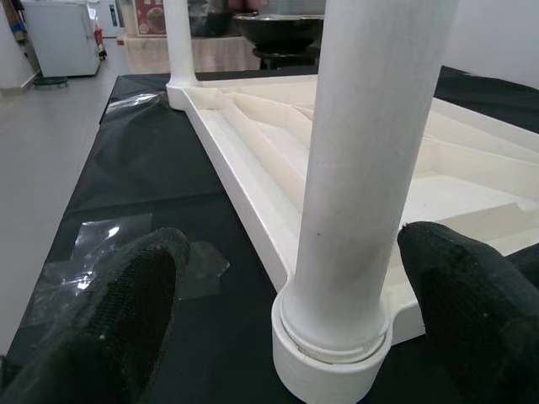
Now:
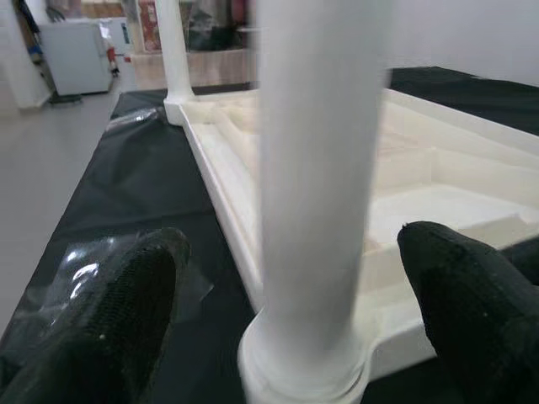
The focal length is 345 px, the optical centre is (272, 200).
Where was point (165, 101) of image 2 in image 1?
[168, 85]
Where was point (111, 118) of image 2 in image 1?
[109, 101]
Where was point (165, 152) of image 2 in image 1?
[169, 137]
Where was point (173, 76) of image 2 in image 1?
[176, 61]
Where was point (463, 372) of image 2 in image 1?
on the gripper
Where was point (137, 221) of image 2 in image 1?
[148, 202]
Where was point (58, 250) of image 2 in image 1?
[72, 228]
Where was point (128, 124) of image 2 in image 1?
[129, 108]
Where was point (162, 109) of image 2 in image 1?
[163, 94]
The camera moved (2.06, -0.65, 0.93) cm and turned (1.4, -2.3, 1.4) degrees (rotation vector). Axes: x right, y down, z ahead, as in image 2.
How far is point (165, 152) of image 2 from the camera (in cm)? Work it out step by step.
Same point in image 1: (169, 137)
Lens distortion: small
With the camera's turn undone = (169, 137) rotated by (-1.4, 2.3, -1.4) degrees = (183, 149)
Disparity in x = 183 - 165 = 18 px
Pixels from centre = 183 - 272 = -89 px
Depth = (focal length × move right - pixels from centre × move ahead) / disparity = (345 × 2.06 - (-89) × 0.93) / 18 = (710.7 - (-82.77)) / 18 = 793.47 / 18 = 44.1 cm
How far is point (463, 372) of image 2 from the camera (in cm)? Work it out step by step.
Same point in image 1: it moves with the camera, so can't triangulate
Depth by eye ≈ 7.0 cm
